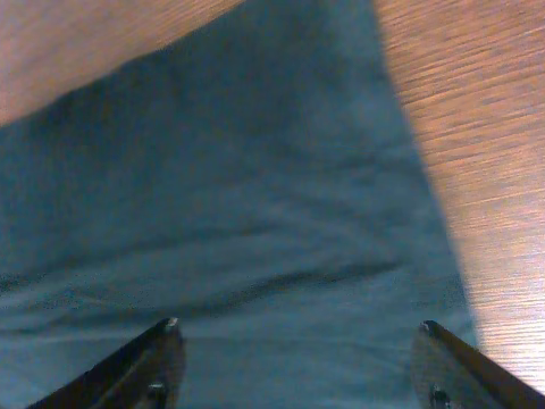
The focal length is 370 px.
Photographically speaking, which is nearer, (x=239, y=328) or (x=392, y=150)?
(x=392, y=150)

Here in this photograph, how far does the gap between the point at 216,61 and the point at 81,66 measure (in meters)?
0.109

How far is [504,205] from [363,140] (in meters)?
0.074

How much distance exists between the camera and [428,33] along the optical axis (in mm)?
165

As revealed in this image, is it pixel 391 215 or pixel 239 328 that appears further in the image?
pixel 239 328

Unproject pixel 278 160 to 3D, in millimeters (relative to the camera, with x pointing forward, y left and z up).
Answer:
(211, -4, 25)

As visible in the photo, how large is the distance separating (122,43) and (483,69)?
0.213 m

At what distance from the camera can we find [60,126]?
0.920ft

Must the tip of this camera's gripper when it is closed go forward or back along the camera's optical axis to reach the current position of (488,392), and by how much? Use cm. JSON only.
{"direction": "back", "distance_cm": 3.7}

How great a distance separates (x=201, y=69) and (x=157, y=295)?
16.0 centimetres

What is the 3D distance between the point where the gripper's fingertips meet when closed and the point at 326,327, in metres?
0.132

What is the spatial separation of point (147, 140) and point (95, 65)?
0.063 meters

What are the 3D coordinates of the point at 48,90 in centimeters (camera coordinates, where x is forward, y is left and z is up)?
(27.8, 16.3, 8.3)

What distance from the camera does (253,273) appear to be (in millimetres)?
233

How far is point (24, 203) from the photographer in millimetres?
316

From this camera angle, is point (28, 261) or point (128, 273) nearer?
point (128, 273)

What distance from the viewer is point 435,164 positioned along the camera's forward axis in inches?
6.88

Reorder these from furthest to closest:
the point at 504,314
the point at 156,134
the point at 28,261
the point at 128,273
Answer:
the point at 28,261 > the point at 128,273 > the point at 156,134 > the point at 504,314

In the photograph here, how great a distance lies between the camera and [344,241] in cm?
20.2

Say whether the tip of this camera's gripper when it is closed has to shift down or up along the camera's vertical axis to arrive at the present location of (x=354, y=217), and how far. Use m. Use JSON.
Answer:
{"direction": "up", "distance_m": 0.027}

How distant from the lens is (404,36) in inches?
6.70

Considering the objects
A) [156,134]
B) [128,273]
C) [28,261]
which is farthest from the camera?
[28,261]

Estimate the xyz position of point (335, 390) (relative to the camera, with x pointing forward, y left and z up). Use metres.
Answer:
(0.223, -0.039, -0.114)

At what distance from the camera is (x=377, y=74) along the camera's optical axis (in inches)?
7.04

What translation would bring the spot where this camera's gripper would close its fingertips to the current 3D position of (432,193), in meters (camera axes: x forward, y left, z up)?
(0.083, -0.073, 0.040)

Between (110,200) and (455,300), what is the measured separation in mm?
235

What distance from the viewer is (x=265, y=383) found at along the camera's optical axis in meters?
0.245
